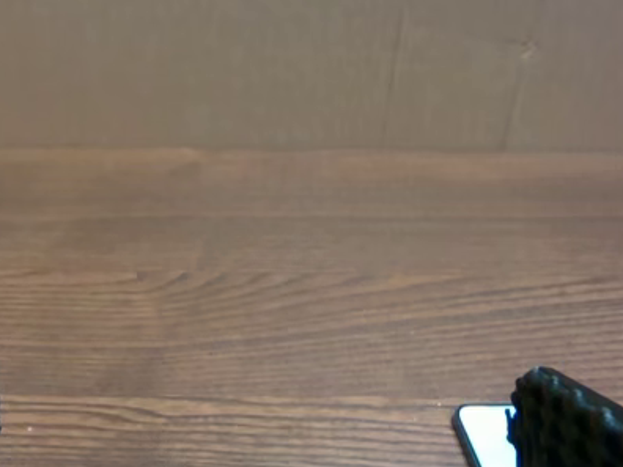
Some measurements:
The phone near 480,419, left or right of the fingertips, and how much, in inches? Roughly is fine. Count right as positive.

+5

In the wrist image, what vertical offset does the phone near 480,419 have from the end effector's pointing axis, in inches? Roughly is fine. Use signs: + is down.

+6

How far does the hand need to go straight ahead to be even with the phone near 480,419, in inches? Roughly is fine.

5

